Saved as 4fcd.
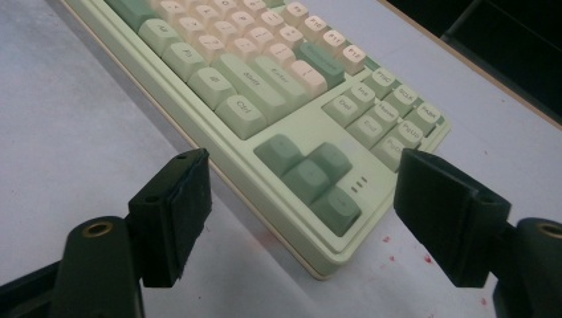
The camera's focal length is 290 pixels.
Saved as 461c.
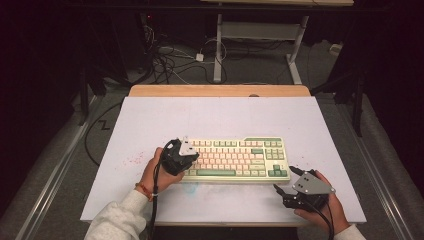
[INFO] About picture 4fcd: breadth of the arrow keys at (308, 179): 0.6 inches
